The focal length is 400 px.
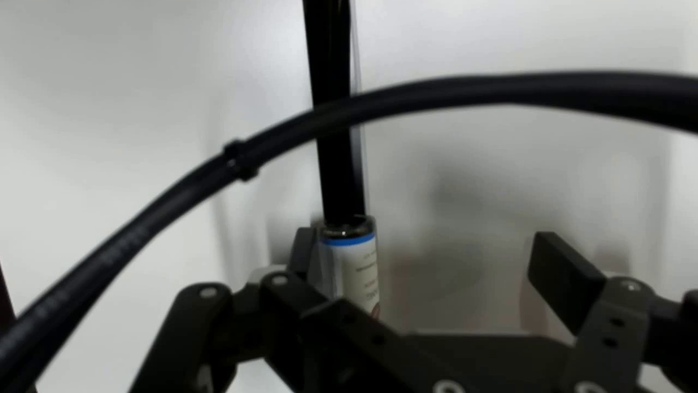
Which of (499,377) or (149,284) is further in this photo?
(149,284)

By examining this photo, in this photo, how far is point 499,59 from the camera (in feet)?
0.528

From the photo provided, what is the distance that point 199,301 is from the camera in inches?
4.05

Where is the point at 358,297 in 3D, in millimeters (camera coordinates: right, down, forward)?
(3, 43, 174)

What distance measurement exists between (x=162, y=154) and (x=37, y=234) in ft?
0.247

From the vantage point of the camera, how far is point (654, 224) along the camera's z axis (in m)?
0.171

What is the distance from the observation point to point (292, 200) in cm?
17.9

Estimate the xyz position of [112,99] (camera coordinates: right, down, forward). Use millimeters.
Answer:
(-104, -43, 175)

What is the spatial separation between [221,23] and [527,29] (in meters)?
0.123

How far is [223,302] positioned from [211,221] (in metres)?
0.087

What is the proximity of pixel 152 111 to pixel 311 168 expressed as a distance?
73mm

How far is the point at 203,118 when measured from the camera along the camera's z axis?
6.84 inches

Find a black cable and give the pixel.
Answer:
(436, 98)

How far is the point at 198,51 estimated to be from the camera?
0.168 m

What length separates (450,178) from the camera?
173 millimetres

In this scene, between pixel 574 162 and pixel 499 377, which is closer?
pixel 499 377

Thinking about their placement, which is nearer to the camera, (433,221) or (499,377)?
(499,377)

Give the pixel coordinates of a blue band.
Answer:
[349, 241]

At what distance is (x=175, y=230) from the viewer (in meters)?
0.186
